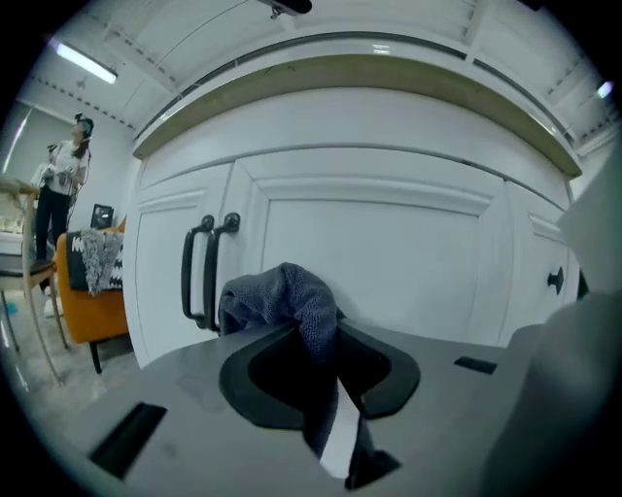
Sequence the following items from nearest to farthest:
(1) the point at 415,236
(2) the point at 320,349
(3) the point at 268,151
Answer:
(2) the point at 320,349 → (1) the point at 415,236 → (3) the point at 268,151

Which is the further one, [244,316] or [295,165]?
[295,165]

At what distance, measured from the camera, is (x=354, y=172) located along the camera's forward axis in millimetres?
111

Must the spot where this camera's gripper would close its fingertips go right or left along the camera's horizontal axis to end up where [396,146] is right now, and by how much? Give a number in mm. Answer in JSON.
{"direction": "right", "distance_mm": 67}

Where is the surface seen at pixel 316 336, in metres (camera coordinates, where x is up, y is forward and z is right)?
(-0.055, 0.082, 0.002)

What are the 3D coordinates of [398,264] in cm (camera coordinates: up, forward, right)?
(-1.3, 10.8, 6.9)

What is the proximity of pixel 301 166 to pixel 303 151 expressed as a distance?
0.02 metres

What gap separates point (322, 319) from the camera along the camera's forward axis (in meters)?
0.09

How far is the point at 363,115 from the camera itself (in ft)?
0.38

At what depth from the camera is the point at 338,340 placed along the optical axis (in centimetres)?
8.4

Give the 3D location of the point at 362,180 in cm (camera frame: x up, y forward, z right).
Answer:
(5.4, 10.8, 3.9)

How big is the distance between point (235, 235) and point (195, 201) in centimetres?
8.3

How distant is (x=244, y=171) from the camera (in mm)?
131

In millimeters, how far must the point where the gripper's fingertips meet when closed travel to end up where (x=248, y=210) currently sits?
111

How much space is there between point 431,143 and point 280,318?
0.20m

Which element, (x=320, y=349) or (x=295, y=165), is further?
(x=295, y=165)

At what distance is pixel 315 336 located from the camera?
0.08 meters

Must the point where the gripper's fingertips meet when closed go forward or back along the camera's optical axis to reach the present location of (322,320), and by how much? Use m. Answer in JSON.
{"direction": "back", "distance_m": 0.024}

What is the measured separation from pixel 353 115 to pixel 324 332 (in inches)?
7.57

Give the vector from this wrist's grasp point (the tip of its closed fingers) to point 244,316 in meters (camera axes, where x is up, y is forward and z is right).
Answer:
(0.001, -0.011, -0.059)

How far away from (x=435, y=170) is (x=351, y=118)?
94mm

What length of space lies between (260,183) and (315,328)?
0.13 m

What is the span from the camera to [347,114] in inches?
4.63

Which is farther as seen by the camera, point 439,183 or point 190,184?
point 190,184

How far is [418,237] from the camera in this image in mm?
110

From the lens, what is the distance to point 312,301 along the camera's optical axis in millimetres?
94

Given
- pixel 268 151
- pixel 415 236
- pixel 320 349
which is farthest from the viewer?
pixel 268 151
